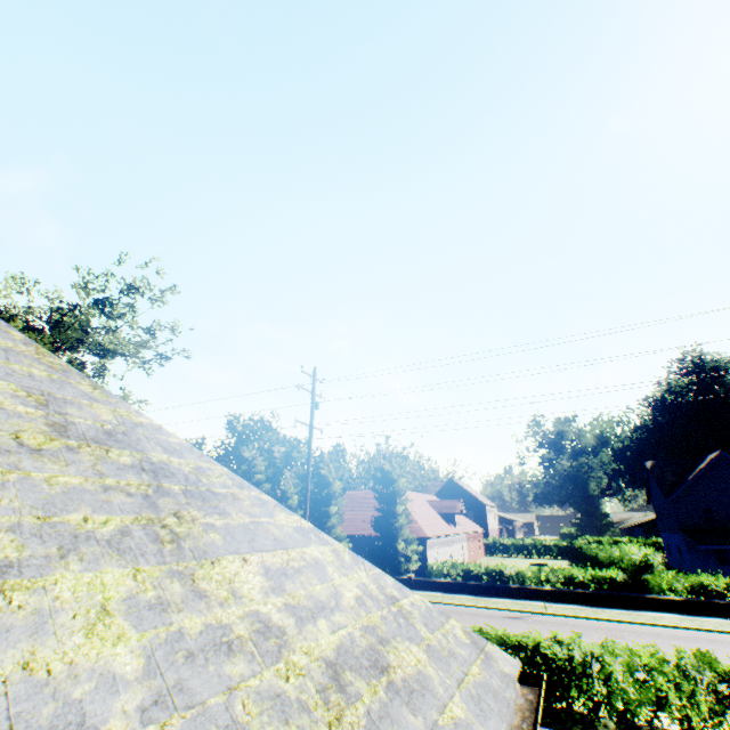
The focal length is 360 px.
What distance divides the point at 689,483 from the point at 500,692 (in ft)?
154

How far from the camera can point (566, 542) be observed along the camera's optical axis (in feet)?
162

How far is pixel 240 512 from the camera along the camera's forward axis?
2902 mm

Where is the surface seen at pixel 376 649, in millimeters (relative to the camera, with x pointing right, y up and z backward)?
(80, -1896, -2432)

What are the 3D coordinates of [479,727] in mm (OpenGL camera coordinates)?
(745, -2355, -2373)

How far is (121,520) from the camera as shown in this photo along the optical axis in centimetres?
205

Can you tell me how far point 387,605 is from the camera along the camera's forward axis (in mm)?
3035

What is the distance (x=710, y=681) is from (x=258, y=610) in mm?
11982

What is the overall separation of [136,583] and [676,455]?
214 feet

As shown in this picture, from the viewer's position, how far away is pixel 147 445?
2.95 meters

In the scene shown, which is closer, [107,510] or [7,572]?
[7,572]

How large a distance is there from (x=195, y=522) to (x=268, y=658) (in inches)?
38.6

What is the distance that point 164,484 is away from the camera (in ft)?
8.59

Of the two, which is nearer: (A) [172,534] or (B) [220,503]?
(A) [172,534]

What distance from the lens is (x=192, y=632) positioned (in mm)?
1705

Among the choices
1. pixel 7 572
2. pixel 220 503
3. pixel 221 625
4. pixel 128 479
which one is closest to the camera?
pixel 7 572

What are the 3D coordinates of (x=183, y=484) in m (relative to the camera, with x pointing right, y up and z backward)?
(-1.38, -0.90, -2.76)

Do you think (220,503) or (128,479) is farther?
(220,503)

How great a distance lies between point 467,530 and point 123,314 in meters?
41.4

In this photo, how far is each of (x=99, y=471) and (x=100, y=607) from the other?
101cm

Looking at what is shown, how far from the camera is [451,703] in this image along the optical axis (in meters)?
2.41

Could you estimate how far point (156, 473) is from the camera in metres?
2.67

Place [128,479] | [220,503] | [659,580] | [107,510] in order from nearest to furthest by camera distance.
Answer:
[107,510]
[128,479]
[220,503]
[659,580]
